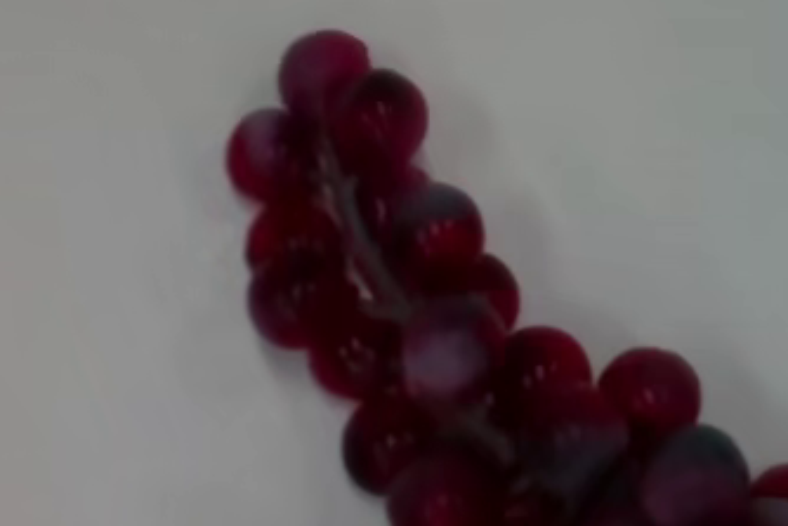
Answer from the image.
[request] i wonder if the grape at (324, 64) is wider than 30 mm
True or false?
[reply] false
[request] distance from camera to the grape at (324, 64)?
[reply] 247 mm
